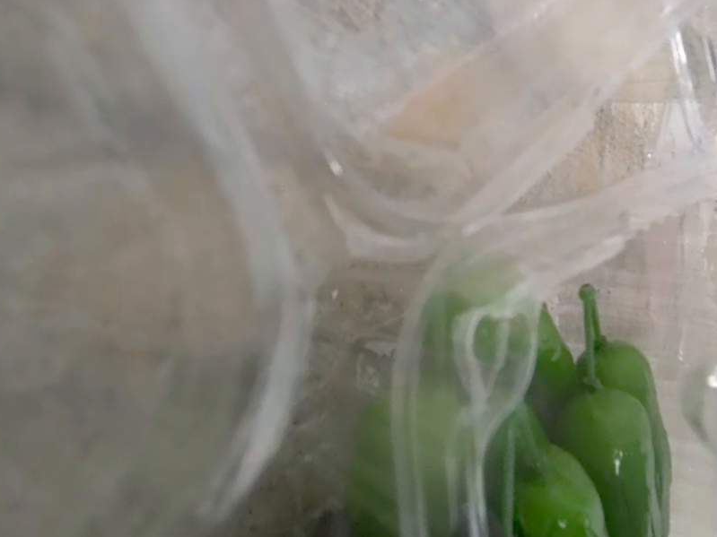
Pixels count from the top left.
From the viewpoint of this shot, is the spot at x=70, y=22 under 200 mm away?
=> yes
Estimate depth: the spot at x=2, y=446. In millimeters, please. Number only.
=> 85
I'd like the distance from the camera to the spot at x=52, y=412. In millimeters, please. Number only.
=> 89
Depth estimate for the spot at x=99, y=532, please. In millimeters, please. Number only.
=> 96
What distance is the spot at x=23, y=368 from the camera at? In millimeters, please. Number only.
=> 86
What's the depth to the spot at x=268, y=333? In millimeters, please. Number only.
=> 115
